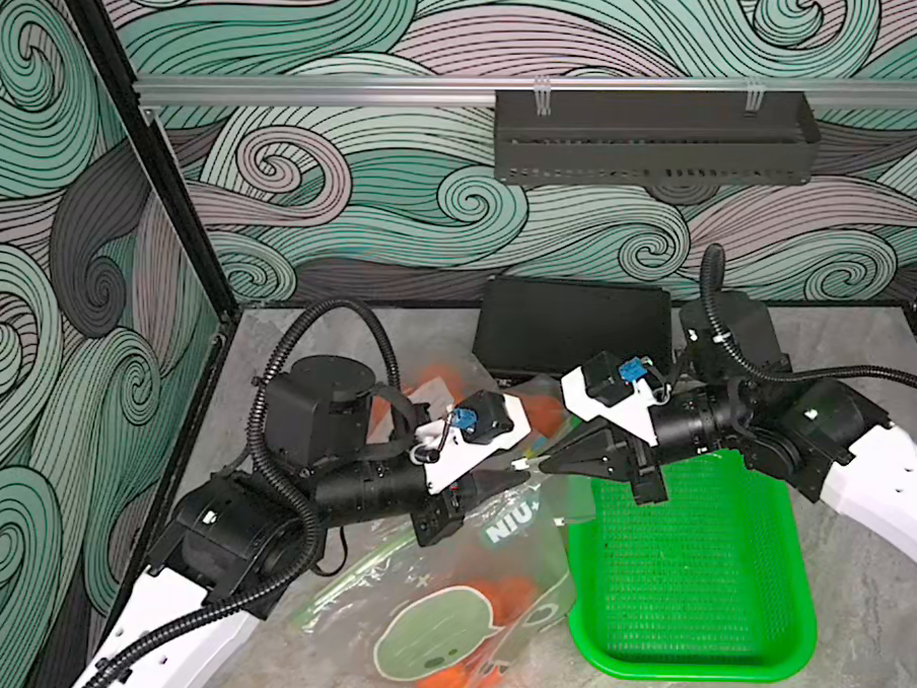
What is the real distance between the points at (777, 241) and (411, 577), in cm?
83.7
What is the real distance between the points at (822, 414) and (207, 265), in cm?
100.4
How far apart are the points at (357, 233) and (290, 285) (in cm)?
17.0
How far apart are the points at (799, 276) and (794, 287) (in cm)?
2.3
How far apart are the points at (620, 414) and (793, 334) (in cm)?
72.9
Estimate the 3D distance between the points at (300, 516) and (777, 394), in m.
0.363
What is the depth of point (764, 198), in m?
1.127
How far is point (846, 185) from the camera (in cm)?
110.7
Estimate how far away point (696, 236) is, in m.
1.186
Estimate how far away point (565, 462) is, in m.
0.639
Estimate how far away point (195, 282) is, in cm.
118.8
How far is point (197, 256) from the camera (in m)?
1.167
